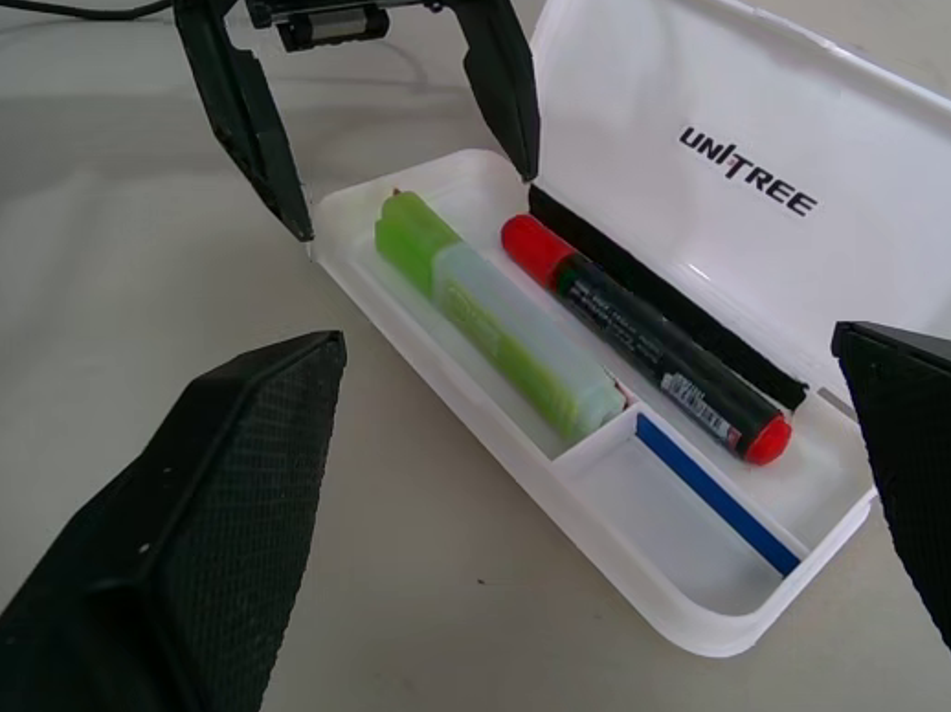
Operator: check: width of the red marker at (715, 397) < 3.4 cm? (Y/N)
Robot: Y
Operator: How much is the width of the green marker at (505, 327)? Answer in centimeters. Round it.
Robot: The green marker at (505, 327) has a width of 2 cm.
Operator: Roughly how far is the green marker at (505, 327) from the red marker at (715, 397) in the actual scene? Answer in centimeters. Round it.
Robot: A string stretched from the green marker at (505, 327) to the red marker at (715, 397) would measure 7 cm.
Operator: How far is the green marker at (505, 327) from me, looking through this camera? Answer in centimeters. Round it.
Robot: In this image, the depth of the green marker at (505, 327) is roughly 23 cm.
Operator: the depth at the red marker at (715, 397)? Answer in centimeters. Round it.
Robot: The picture puts the red marker at (715, 397) at a depth of 21 cm.
